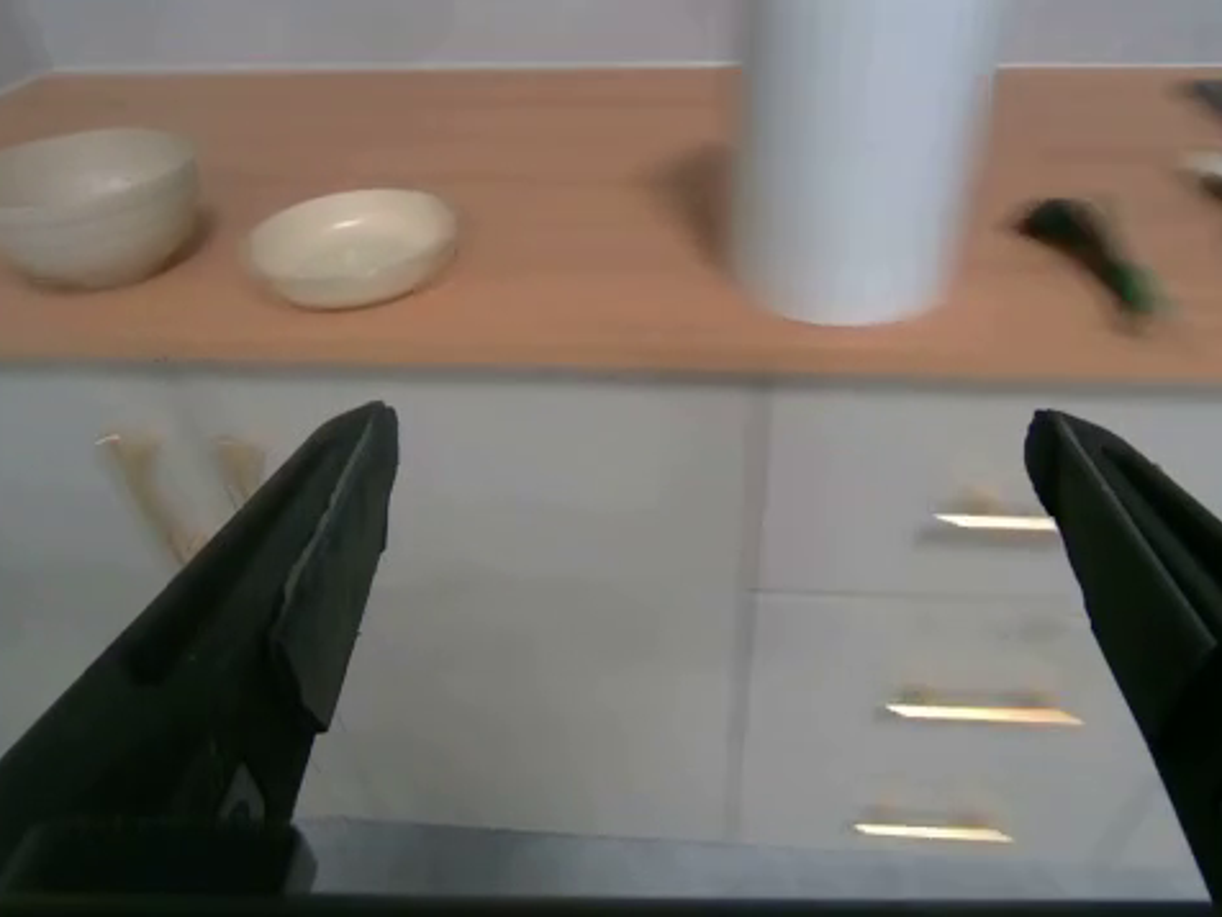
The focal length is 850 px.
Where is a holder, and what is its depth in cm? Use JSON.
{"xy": [861, 155], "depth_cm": 43.5}
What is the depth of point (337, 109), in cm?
83.6
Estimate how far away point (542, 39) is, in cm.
94.3
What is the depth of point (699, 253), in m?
0.570
